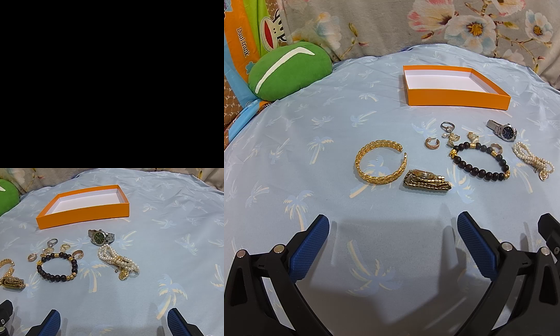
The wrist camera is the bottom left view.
estimated width of the steel watch at 100,237: 2.6 centimetres.
longest side of the steel watch at 100,237: 4.0 centimetres.
